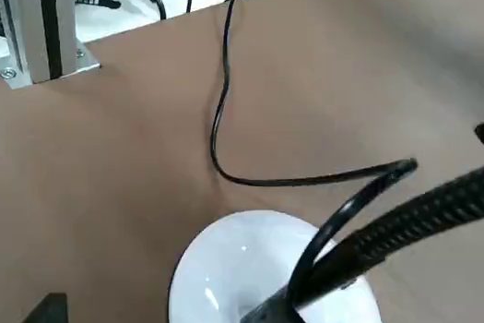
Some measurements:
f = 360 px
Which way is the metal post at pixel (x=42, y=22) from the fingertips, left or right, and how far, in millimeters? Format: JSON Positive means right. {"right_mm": -95}
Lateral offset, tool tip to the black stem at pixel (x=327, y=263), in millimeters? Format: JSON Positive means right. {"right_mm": 55}
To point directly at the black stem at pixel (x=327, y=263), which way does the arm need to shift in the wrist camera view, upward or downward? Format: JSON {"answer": "up"}
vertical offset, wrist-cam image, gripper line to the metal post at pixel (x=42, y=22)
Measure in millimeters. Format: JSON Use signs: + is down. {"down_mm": -149}
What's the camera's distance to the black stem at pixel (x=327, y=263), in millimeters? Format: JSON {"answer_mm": 120}
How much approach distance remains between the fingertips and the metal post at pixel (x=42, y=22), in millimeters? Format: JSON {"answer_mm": 105}
